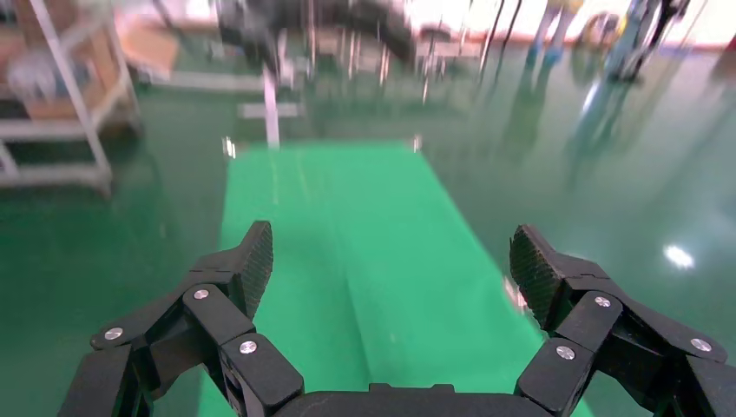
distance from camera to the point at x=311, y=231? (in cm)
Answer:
About 88.2 cm
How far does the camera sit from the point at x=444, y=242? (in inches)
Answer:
About 33.7 in
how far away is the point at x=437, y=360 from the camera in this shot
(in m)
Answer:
About 0.632 m
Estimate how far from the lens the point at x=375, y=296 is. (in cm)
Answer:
About 74.2 cm
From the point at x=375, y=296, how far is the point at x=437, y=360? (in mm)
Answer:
About 171 mm
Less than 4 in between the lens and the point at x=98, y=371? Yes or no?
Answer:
Yes
